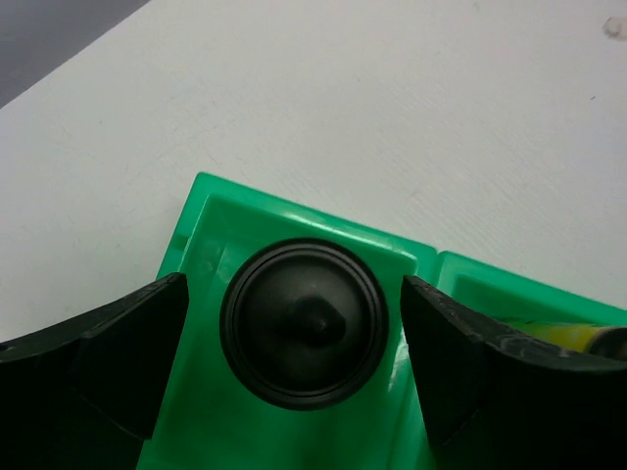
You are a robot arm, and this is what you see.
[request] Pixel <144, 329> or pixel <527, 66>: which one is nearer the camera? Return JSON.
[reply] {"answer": "pixel <144, 329>"}
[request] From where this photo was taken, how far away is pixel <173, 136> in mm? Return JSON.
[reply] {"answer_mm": 264}
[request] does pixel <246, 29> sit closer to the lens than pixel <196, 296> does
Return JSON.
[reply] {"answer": false}
